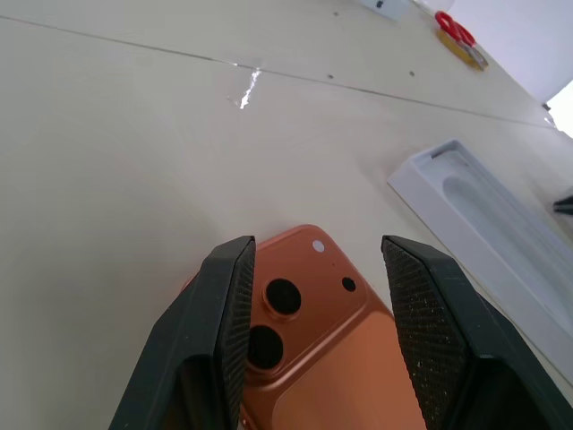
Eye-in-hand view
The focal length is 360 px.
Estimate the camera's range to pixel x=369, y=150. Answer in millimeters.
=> roughly 247 mm
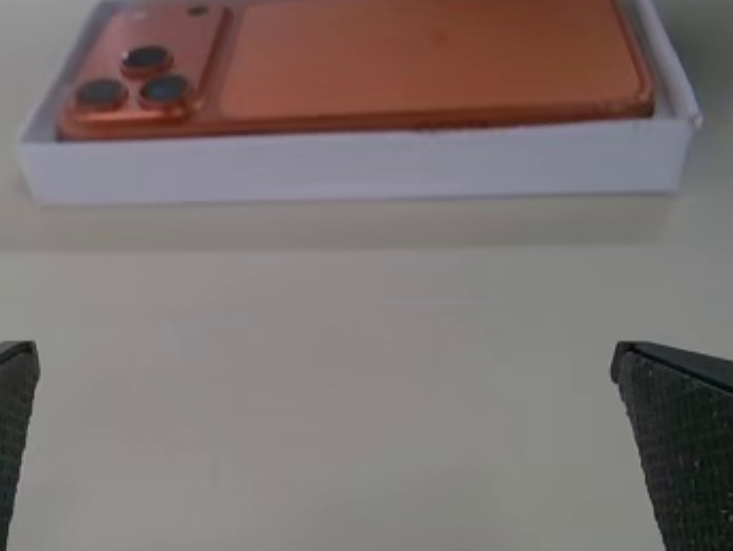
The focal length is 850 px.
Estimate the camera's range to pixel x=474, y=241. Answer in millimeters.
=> roughly 211 mm
